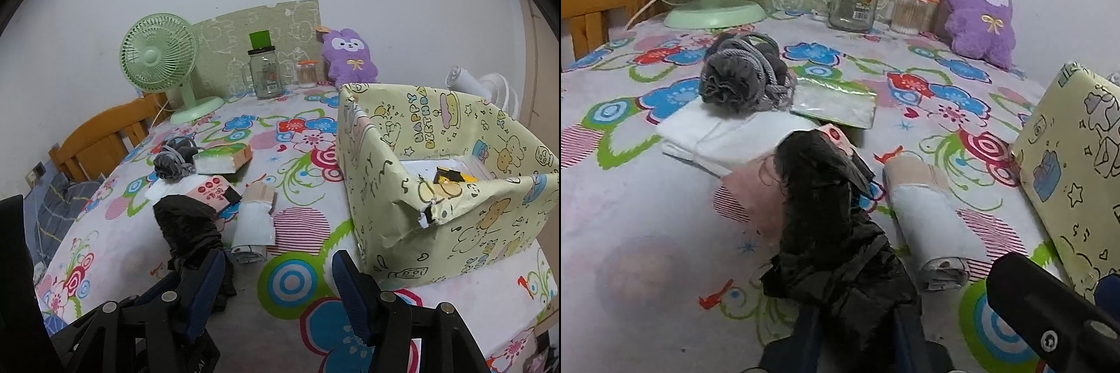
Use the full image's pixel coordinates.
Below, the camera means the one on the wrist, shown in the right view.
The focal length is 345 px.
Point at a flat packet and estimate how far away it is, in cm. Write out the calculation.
Pixel: (835, 105)
Opposite edges: (794, 93), (876, 109)
Size in the image = √((876 - 794)² + (109 - 93)²) = 84 px
True size ≈ 5.1 cm
Depth = focal length · true size / size in the image = 345 · 5.1 / 84 = 20.9 cm
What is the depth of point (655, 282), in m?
0.130
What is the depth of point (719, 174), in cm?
18.1
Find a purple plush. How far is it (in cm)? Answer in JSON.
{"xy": [980, 13], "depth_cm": 47.6}
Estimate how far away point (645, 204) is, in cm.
16.0
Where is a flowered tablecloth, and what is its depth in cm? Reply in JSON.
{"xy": [570, 236], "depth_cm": 13.5}
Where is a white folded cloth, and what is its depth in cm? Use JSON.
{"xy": [715, 136], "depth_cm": 18.5}
